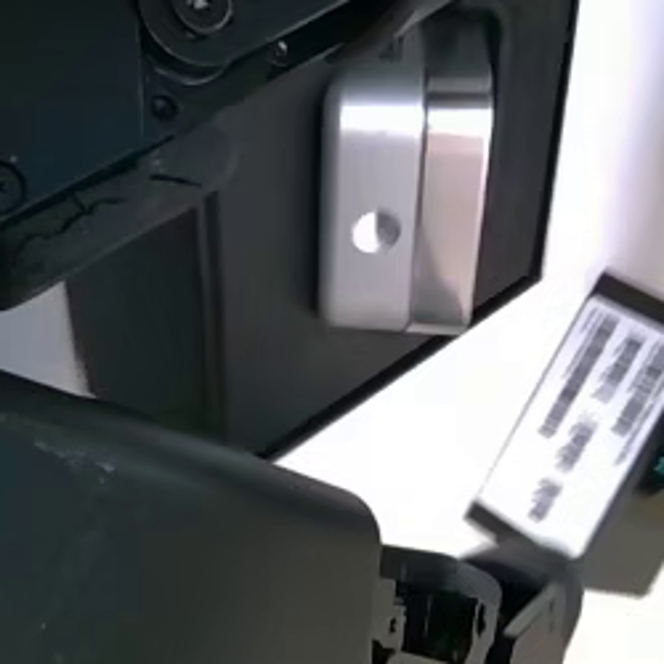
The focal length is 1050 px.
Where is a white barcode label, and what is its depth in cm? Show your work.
Pixel: (620, 365)
Edge pixels: (527, 532), (644, 320)
Size in the image = √((644 - 527)² + (532 - 320)²) = 242 px
Physical size ≈ 7.5 cm
Depth = focal length · physical size / size in the image = 1050 · 7.5 / 242 = 32.5 cm
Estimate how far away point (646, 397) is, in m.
0.316
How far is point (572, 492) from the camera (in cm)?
31.8
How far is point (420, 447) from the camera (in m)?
0.296
